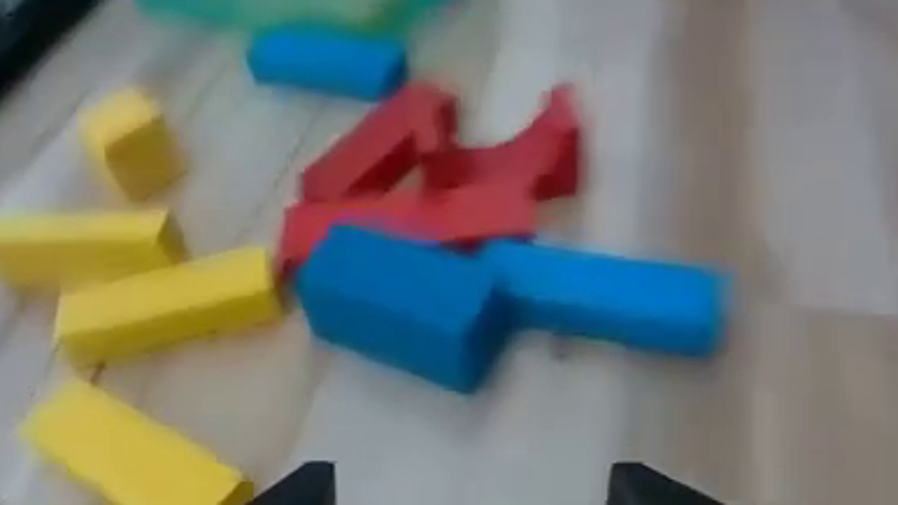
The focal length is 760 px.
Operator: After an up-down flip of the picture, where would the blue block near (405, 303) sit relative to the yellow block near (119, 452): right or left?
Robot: right
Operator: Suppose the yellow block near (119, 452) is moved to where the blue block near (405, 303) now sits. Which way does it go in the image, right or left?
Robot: right
